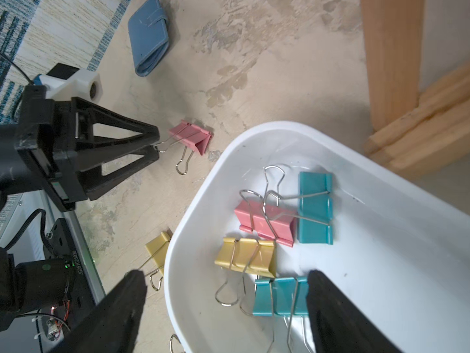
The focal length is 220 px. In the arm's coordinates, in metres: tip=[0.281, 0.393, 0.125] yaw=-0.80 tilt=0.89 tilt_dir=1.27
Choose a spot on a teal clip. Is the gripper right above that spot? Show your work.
Teal clip: at (314, 206)
Spot straight below the gripper: (292, 258)
Offset right in the image ~ 0.025 m
Offset up in the image ~ 0.039 m
Image right, in the arm's axes = (cos(yaw), sin(yaw)) = (cos(-0.80), sin(-0.80)) = (0.697, -0.717)
Image up, in the arm's axes = (-sin(yaw), cos(yaw)) = (0.717, 0.697)
Move = offset right * image right + offset up * image up = 0.025 * (0.697, -0.717) + 0.039 * (0.717, 0.697) = (0.045, 0.009) m
New position = tip + move = (0.281, 0.393) + (0.045, 0.009) = (0.326, 0.402) m
Length of the move = sqrt(0.045**2 + 0.009**2) = 0.046 m
Lined up (within 0.02 m)? 0.046 >= 0.02, so no
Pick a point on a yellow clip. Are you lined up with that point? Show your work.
Yellow clip: at (262, 266)
Spot straight below the gripper: (292, 258)
Offset right in the image ~ -0.020 m
Offset up in the image ~ -0.005 m
Image right, in the arm's axes = (cos(yaw), sin(yaw)) = (cos(-0.80), sin(-0.80)) = (0.697, -0.717)
Image up, in the arm's axes = (-sin(yaw), cos(yaw)) = (0.717, 0.697)
Move = offset right * image right + offset up * image up = -0.020 * (0.697, -0.717) + (-0.005) * (0.717, 0.697) = (-0.018, 0.011) m
New position = tip + move = (0.281, 0.393) + (-0.018, 0.011) = (0.263, 0.404) m
Length of the move = sqrt((-0.018)**2 + 0.011**2) = 0.021 m
Lined up (within 0.02 m)? 0.021 >= 0.02, so no
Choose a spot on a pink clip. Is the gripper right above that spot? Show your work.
Pink clip: at (195, 136)
Spot straight below the gripper: (292, 258)
Offset right in the image ~ -0.100 m
Offset up in the image ~ 0.119 m
Image right, in the arm's axes = (cos(yaw), sin(yaw)) = (cos(-0.80), sin(-0.80)) = (0.697, -0.717)
Image up, in the arm's axes = (-sin(yaw), cos(yaw)) = (0.717, 0.697)
Move = offset right * image right + offset up * image up = -0.100 * (0.697, -0.717) + 0.119 * (0.717, 0.697) = (0.016, 0.155) m
New position = tip + move = (0.281, 0.393) + (0.016, 0.155) = (0.297, 0.548) m
Length of the move = sqrt(0.016**2 + 0.155**2) = 0.156 m
Lined up (within 0.02 m)? 0.156 >= 0.02, so no
